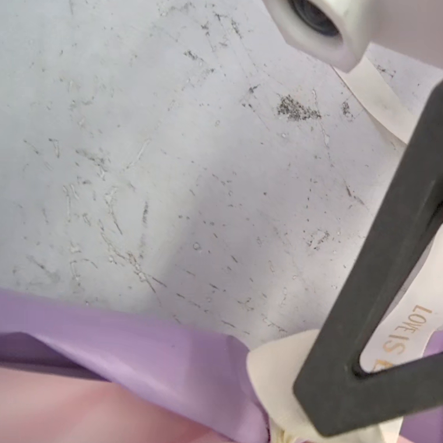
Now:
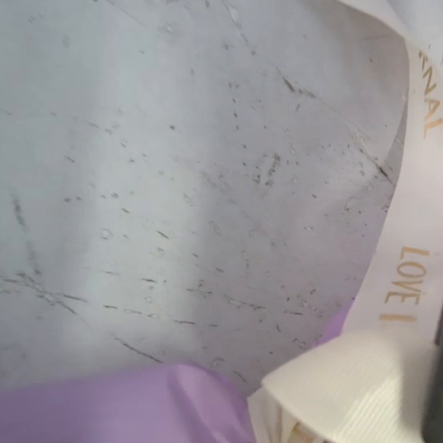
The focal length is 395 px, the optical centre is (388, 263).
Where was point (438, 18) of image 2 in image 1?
out of view
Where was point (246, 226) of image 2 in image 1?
[292, 271]
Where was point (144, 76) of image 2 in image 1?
[258, 157]
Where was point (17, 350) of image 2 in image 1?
[104, 304]
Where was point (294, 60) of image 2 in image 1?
[356, 178]
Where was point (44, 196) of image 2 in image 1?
[166, 209]
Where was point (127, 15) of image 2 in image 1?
[261, 120]
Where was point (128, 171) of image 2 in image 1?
[226, 211]
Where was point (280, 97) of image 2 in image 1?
[340, 197]
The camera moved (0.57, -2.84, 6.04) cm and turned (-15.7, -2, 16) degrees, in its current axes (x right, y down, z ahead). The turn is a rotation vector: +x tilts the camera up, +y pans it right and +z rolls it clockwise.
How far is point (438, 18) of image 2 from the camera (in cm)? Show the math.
Match in image 1: out of view, so can't triangulate
Estimated depth ≈ 17.7 cm
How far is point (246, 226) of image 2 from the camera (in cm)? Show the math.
Match in image 1: (292, 271)
Lens distortion: small
Without the rotation = (292, 271) rotated by (15.7, 2, -16) degrees = (295, 188)
Disparity in x = 295 − 246 = 49 px
Pixels from centre = 295 − 388 = -93 px
Depth = (focal length × move right − pixels from centre × move ahead) / disparity = (395 × 0.57 − (-93) × 6.04) / 49 = (225.15 − (-561.72)) / 49 = 786.87 / 49 = 16.1 cm
